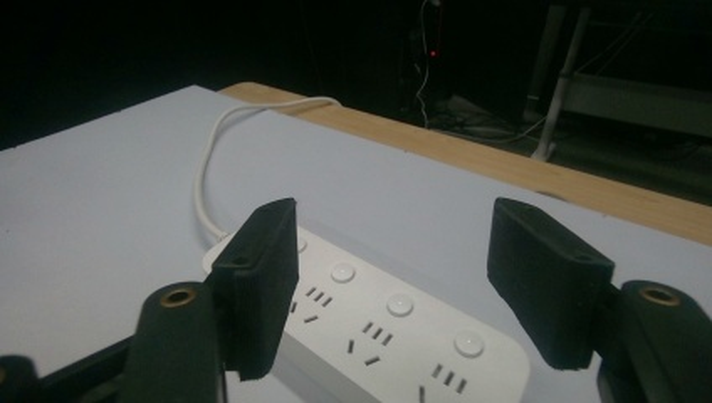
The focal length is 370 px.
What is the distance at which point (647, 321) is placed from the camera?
0.194 feet

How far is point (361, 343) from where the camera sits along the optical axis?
192 millimetres

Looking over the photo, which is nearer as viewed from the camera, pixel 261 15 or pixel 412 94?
pixel 261 15

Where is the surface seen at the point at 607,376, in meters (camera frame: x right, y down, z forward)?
(0.045, 0.031, 0.065)

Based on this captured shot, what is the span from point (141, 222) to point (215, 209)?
0.209 feet

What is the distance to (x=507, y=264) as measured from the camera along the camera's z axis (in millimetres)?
91

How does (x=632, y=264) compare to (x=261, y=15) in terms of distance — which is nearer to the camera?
(x=632, y=264)

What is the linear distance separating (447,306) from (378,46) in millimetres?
1559

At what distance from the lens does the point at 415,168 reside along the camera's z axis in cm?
38.8

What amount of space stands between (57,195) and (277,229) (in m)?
0.387

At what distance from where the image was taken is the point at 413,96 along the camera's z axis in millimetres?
1983

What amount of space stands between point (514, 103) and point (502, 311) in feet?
5.895

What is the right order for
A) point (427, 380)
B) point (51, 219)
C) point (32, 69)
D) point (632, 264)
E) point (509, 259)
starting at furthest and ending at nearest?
point (32, 69)
point (51, 219)
point (632, 264)
point (427, 380)
point (509, 259)

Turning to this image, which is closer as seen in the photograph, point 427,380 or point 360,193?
point 427,380

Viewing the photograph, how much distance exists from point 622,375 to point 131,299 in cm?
28.3

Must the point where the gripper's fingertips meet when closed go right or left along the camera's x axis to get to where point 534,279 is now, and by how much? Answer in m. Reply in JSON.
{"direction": "right", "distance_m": 0.031}

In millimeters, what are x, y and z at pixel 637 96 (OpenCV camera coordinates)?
(1108, -417, 1418)

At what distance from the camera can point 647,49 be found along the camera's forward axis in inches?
59.90

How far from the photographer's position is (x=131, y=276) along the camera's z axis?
10.74 inches

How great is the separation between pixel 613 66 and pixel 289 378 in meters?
1.987

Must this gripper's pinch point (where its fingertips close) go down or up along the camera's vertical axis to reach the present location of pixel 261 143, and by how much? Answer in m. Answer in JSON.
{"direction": "up", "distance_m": 0.080}

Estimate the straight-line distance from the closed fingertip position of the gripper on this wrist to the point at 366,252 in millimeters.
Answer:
180

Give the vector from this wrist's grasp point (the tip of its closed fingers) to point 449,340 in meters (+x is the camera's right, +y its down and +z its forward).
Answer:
(0.041, 0.065, 0.081)

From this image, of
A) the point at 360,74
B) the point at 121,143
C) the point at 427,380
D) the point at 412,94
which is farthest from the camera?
the point at 412,94

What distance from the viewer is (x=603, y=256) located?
71 mm

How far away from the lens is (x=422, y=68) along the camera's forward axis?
1983 millimetres

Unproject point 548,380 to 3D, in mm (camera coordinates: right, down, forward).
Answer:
(110, 101, 206)
